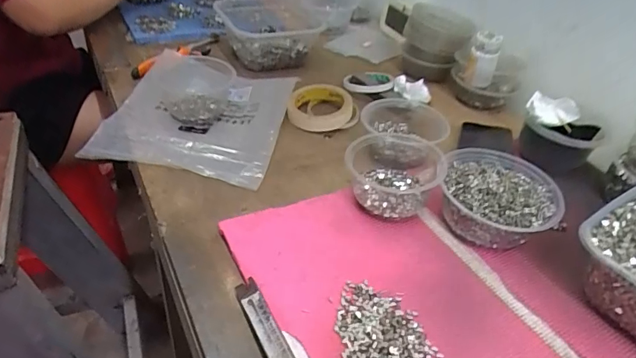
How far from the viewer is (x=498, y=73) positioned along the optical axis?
726 mm

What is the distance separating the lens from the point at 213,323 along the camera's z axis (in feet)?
1.38

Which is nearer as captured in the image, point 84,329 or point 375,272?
point 375,272

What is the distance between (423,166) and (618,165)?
0.24 metres

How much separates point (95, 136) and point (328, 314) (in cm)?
41.2

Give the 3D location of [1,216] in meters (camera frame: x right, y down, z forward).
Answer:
(-0.379, 0.045, 0.548)

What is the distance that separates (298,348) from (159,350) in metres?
0.78

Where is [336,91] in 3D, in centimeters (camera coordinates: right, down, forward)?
(2.9, -13.2, 69.2)

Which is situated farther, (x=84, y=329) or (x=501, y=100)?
(x=84, y=329)

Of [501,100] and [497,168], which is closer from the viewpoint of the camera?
[497,168]

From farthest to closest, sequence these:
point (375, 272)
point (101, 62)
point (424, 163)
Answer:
point (101, 62)
point (424, 163)
point (375, 272)

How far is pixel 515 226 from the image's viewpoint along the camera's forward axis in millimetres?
465

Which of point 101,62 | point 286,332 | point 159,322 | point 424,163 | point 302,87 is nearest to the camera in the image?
point 286,332

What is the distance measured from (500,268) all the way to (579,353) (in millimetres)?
108

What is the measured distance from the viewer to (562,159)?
24.76 inches

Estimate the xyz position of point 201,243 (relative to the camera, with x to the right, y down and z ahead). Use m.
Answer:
(-0.124, 0.068, 0.488)

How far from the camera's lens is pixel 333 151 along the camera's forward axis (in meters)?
0.64

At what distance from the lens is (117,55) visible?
79.3 cm

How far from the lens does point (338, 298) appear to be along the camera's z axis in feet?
1.43

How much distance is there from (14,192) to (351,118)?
1.541ft

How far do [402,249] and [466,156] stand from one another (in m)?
0.14

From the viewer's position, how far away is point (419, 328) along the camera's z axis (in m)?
0.42

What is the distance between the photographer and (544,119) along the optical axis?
0.59 metres
